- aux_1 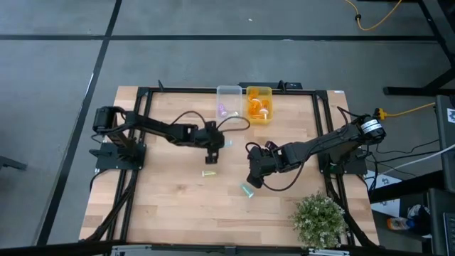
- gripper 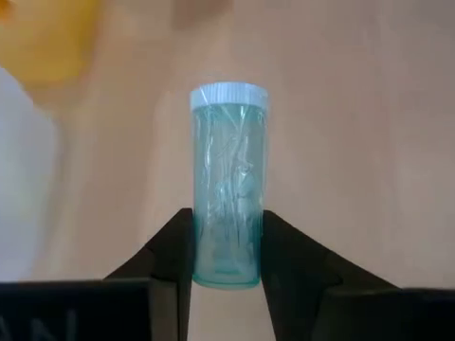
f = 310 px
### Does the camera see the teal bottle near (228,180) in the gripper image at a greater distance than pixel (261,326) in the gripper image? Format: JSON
{"estimate": false}

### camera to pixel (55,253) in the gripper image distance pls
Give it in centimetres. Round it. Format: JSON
{"estimate_cm": 18}

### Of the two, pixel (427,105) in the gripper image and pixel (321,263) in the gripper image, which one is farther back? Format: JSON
{"estimate": "pixel (427,105) in the gripper image"}

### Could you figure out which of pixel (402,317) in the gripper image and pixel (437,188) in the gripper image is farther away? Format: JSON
{"estimate": "pixel (437,188) in the gripper image"}

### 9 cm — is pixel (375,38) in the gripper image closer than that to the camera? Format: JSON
{"estimate": false}

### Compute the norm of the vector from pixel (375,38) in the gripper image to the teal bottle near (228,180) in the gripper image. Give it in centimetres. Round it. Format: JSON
{"estimate_cm": 16}

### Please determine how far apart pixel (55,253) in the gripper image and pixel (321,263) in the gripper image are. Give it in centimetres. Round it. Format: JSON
{"estimate_cm": 17}

